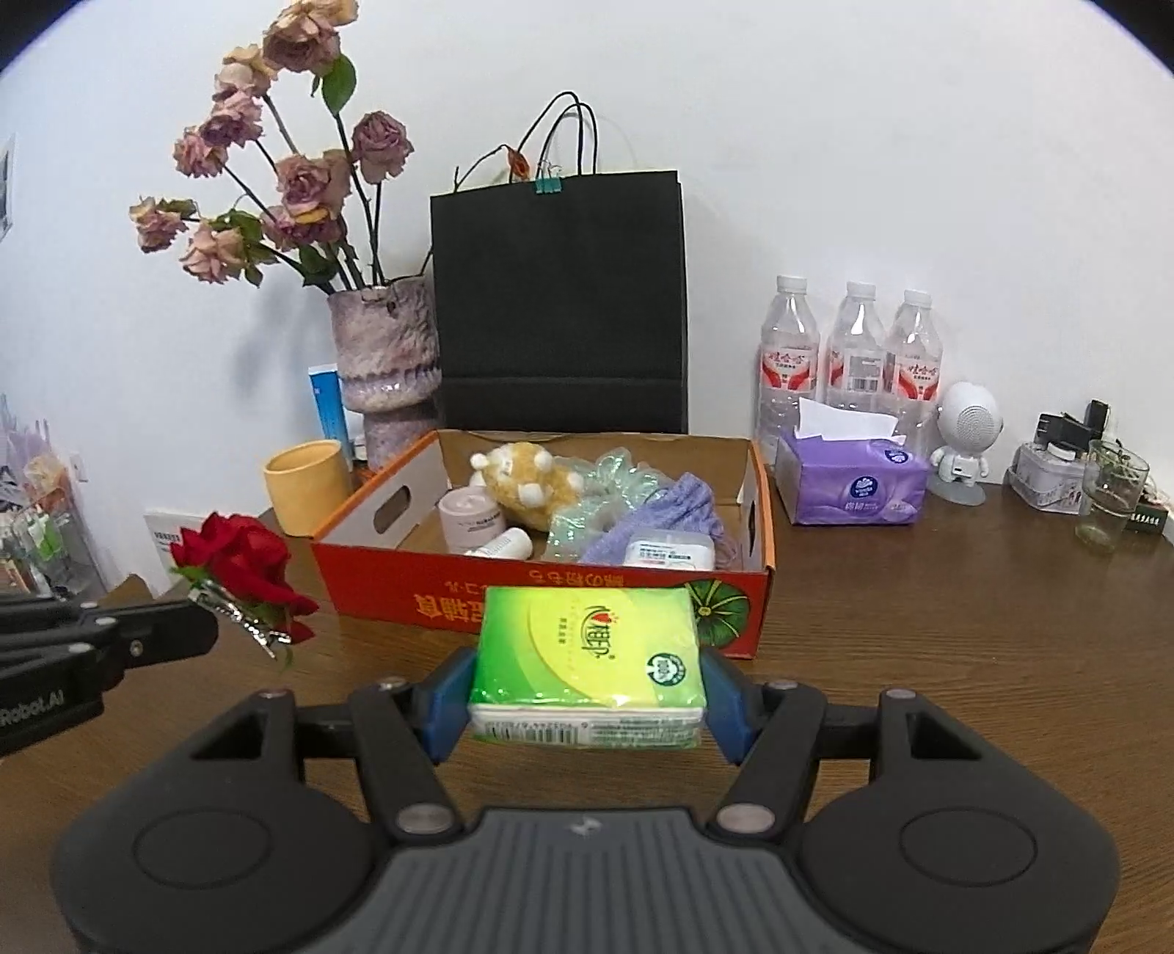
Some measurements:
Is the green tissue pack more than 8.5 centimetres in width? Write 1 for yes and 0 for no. 0
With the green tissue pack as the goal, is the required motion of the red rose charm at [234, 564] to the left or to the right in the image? Right
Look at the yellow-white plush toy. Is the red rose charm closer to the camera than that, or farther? Closer
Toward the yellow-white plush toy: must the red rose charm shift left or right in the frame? Right
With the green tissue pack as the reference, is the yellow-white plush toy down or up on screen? Up
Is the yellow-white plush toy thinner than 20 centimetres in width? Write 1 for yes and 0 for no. 1
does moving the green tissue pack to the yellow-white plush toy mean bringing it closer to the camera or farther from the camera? Farther
